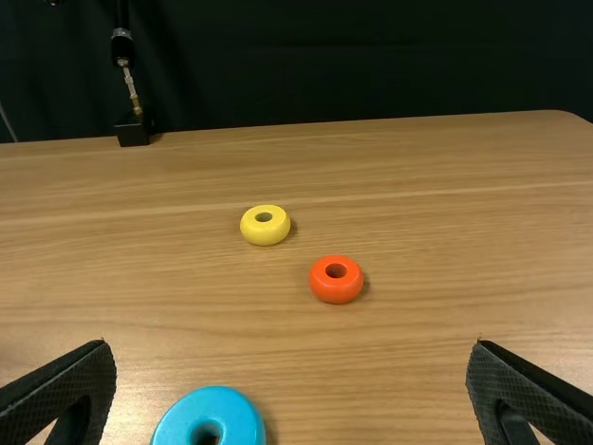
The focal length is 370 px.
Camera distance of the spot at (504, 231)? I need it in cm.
35.8 centimeters
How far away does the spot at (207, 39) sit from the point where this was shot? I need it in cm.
63.8 centimeters
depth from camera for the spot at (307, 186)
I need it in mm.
442 millimeters
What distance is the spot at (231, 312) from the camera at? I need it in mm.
290 millimeters
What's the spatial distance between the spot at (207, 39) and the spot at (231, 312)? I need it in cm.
53.3 centimeters
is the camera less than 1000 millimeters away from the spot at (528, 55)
Yes
